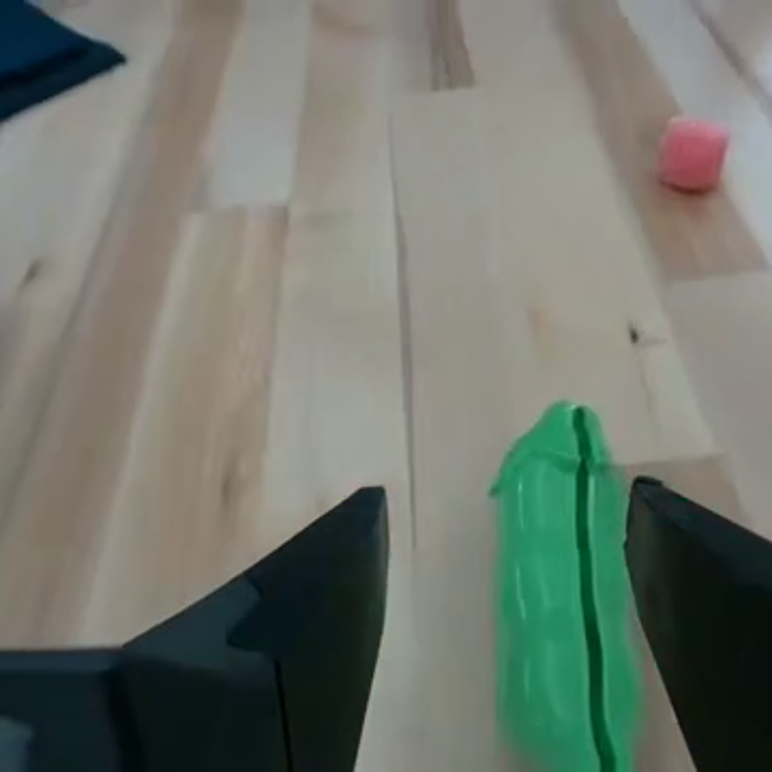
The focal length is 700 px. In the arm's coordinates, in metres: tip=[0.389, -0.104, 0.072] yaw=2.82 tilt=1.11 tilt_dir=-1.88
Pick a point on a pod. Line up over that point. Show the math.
Pod: pixel (558, 580)
Spot straight below the gripper: (495, 651)
Offset right in the picture ≈ 0.014 m
Offset up in the picture ≈ 0.012 m
Picture right, in the arm's axes = (cos(yaw), sin(yaw)) = (cos(2.82), sin(2.82)) = (-0.949, 0.316)
Picture up, in the arm's axes = (-sin(yaw), cos(yaw)) = (-0.316, -0.949)
Move = offset right × picture right + offset up × picture up = 0.014 × (-0.949, 0.316) + 0.012 × (-0.316, -0.949) = (-0.017, -0.007) m
Goal = tip + move = (0.389, -0.104) + (-0.017, -0.007) = (0.372, -0.111) m
Length of the move = √((-0.017)² + (-0.007)²) = 0.018 m
Lined up before moving (within 0.02 m)? 0.018 < 0.02, so yes
